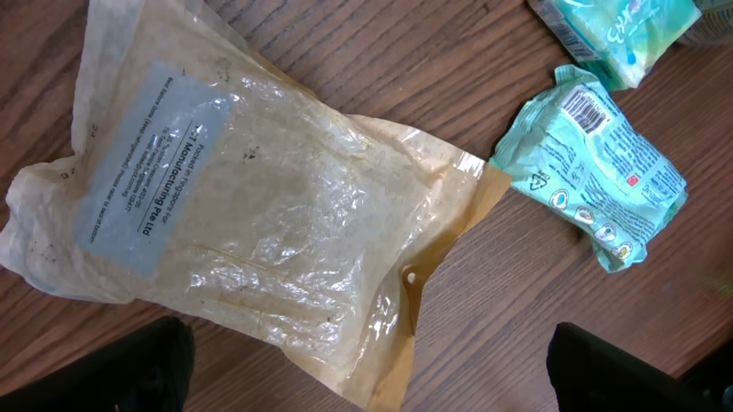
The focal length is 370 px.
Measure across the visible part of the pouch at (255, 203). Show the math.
Physical size ≈ 19.5 cm
Edges: (72, 125), (428, 277)
Size in pixels = √((428 − 72)² + (277 − 125)²) = 387 px
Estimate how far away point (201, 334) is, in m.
0.214
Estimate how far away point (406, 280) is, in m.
0.217
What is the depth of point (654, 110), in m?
0.238
